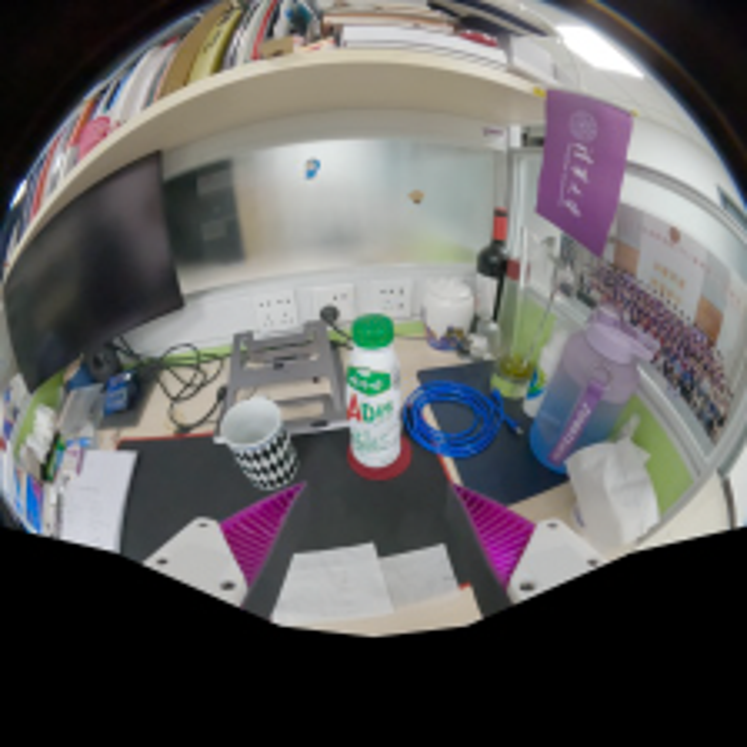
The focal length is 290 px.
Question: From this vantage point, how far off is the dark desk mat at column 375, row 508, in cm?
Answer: 32.0 cm

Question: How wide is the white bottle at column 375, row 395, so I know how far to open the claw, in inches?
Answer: 2.0 in

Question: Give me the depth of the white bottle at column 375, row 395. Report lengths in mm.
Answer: 287 mm

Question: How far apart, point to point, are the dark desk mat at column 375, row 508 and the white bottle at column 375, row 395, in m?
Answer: 0.143 m

